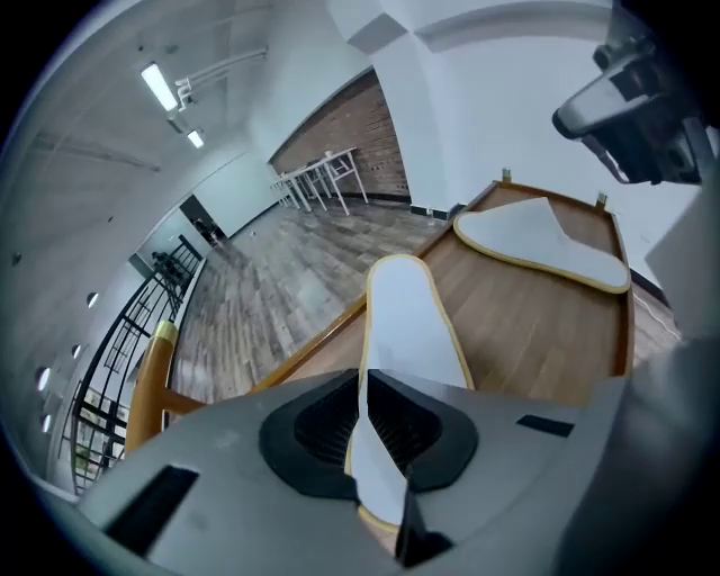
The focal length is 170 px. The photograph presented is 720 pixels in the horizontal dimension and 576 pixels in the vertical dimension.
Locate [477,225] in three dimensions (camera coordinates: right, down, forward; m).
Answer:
(0.178, -0.098, 0.232)

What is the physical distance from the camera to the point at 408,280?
0.197 meters

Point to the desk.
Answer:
[529, 339]

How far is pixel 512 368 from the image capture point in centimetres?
11.6

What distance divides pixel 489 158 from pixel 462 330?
1.470 meters

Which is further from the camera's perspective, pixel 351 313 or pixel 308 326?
pixel 308 326

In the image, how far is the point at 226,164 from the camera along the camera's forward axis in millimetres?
3494

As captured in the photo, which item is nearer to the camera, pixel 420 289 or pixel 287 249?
pixel 420 289

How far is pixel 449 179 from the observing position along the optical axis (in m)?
1.126

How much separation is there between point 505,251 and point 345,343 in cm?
24.0

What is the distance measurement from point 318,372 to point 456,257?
0.234 meters

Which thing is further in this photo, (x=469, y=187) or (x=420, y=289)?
(x=469, y=187)

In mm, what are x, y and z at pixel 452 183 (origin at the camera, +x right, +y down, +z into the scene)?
(712, -839, 1164)

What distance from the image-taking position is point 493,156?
86.6 cm

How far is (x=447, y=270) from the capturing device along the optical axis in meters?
0.215

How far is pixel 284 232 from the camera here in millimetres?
2738

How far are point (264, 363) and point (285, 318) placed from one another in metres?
0.373

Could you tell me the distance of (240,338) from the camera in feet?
4.295
